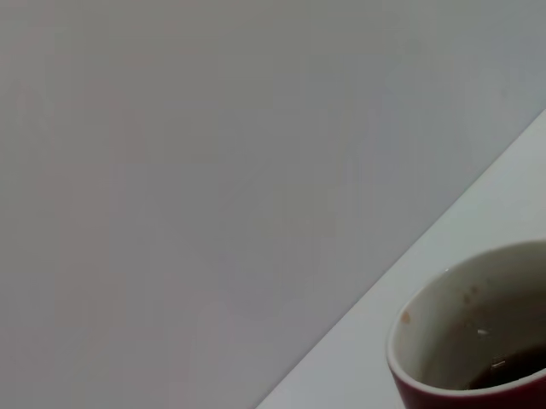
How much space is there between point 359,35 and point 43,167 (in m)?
0.297

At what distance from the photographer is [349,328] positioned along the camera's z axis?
478 mm

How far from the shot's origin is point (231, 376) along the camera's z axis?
418 millimetres

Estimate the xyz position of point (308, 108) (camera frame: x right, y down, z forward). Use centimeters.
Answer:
(3.6, -8.5, 45.1)

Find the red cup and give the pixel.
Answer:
(478, 341)

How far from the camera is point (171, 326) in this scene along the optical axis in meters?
0.384

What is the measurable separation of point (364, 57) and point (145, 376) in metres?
0.331

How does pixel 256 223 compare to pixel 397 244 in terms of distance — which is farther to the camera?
pixel 397 244

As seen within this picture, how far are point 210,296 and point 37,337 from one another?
12.5cm

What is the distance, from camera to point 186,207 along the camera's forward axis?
1.288ft

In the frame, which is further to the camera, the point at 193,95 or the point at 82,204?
the point at 193,95

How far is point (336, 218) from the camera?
47.8cm

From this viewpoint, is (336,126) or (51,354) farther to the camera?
(336,126)

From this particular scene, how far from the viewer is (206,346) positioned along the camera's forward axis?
0.402 m

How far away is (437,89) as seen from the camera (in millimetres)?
537

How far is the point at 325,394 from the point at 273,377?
51 millimetres

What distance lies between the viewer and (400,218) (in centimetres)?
52.1

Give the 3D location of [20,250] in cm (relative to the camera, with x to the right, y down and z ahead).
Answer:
(-15.2, 2.7, 32.4)
